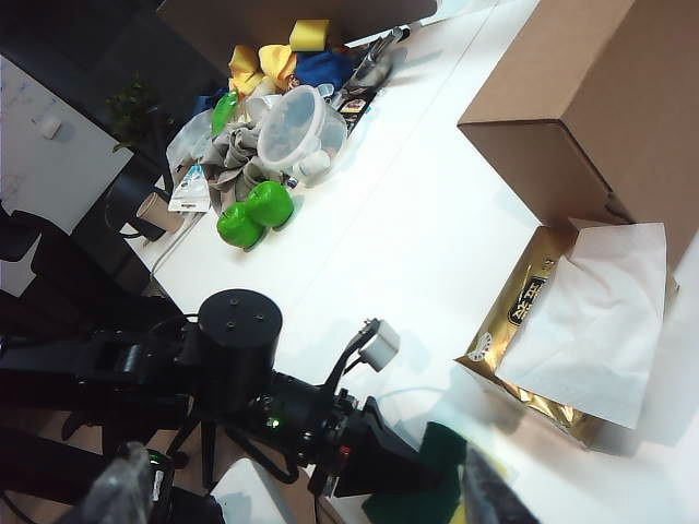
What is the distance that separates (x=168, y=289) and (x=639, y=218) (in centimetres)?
102.5

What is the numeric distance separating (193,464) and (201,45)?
5.330 ft

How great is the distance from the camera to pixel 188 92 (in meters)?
3.901

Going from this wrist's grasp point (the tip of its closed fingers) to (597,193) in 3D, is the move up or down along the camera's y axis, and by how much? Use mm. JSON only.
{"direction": "up", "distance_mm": 80}

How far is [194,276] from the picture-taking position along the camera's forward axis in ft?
3.511

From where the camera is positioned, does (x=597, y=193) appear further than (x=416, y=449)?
No

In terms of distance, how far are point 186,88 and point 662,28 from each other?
13.357 feet

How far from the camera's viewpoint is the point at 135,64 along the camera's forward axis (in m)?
3.683

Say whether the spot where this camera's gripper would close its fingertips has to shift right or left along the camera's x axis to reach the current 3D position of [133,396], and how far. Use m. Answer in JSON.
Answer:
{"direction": "left", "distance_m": 0.154}

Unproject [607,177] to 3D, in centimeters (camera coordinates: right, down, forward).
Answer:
(15.4, -5.1, 30.5)

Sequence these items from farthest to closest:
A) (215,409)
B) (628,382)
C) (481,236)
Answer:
(481,236) → (215,409) → (628,382)

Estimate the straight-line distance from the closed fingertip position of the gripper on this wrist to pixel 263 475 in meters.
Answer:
0.537

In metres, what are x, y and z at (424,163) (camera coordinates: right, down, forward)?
(0.094, -0.134, 0.684)

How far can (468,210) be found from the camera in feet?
1.862

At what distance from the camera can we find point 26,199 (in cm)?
345.4

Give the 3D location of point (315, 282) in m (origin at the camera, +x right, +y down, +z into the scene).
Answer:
(-0.059, 0.031, 0.714)

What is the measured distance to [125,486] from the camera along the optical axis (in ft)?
0.271

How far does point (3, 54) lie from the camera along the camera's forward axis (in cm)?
325.7

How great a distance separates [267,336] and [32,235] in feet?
5.679

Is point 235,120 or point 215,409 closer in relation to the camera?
point 215,409

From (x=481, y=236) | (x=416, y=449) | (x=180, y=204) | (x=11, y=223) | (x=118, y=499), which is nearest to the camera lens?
(x=118, y=499)

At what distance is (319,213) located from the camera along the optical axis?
2.704 ft

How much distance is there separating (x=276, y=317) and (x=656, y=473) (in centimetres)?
26.9

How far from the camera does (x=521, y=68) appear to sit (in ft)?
1.085

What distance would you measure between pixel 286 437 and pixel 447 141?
45.5 cm

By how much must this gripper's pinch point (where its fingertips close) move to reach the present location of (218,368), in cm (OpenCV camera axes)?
(-8.8, 3.9, 25.7)
